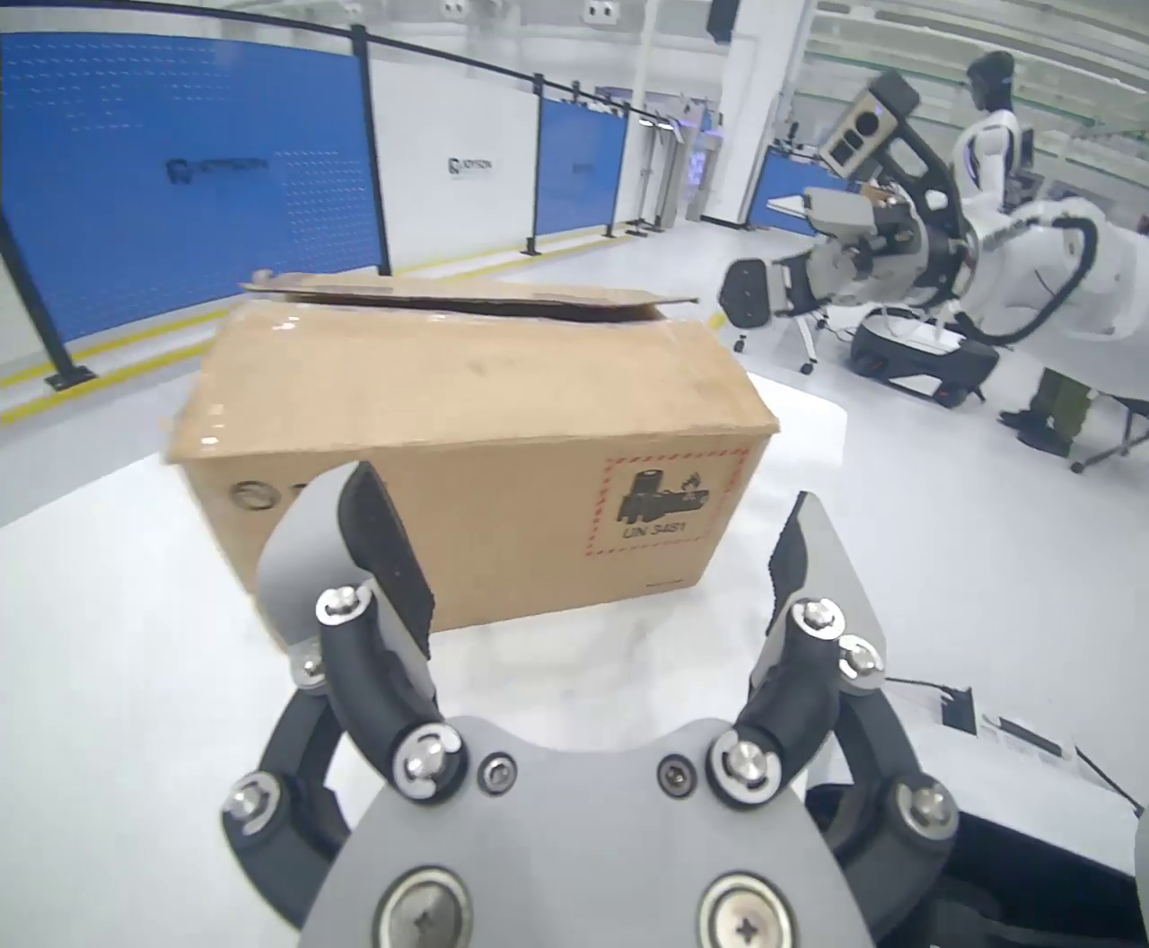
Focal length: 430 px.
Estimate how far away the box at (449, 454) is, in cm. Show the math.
Physical span ≈ 29.6 cm
Edges: (173, 435), (750, 475)
Span in pixels = √((750 - 173)² + (475 - 435)²) = 578 px
Depth = focal length · physical span / span in pixels = 430 · 29.6 / 578 = 22.0 cm
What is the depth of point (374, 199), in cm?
213.7
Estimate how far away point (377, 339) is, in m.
0.246
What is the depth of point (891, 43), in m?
4.131
